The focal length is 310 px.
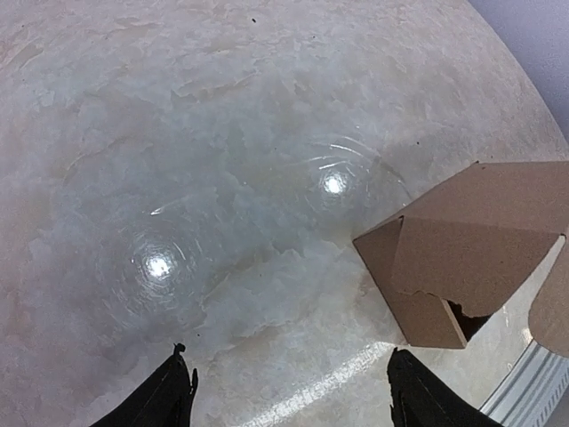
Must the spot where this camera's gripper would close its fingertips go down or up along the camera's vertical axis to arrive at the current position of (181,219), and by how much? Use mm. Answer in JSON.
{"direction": "up", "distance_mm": 47}

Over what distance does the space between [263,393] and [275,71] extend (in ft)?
0.873

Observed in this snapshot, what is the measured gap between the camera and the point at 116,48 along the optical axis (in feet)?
0.775

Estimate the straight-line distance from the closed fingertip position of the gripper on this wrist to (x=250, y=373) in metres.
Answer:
0.115

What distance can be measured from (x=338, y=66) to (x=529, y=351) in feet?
1.265

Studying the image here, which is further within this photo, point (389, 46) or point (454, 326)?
point (389, 46)

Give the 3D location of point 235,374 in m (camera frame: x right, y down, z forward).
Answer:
(-0.033, 0.107, 0.189)

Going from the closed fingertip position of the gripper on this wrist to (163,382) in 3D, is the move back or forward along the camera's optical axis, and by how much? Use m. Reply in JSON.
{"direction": "back", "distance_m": 0.022}

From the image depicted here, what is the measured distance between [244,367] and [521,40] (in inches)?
31.02

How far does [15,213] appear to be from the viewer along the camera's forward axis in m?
0.175

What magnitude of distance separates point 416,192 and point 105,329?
0.276m

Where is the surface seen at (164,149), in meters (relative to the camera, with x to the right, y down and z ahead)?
(-0.091, -0.049, 0.222)

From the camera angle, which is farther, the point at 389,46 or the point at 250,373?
the point at 389,46

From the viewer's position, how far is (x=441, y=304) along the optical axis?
0.175 metres

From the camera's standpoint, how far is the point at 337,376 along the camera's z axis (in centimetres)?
20.6

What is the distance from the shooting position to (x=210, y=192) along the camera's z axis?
8.72 inches

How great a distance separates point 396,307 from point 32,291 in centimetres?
26.9

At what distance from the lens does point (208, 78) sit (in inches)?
9.84

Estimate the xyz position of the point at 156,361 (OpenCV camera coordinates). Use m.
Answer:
(-0.084, 0.096, 0.178)

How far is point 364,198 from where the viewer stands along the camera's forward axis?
0.254 metres

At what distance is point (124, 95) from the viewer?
0.739 ft

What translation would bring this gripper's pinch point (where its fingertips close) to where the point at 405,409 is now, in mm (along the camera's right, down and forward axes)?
(36, 10, -15)

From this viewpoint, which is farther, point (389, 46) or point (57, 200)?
point (389, 46)

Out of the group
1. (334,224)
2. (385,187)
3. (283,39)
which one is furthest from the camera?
(283,39)

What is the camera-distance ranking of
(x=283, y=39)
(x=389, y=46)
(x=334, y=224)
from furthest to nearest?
(x=389, y=46) > (x=283, y=39) > (x=334, y=224)

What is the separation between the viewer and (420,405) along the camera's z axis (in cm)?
6.8

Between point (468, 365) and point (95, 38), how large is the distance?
47.3cm
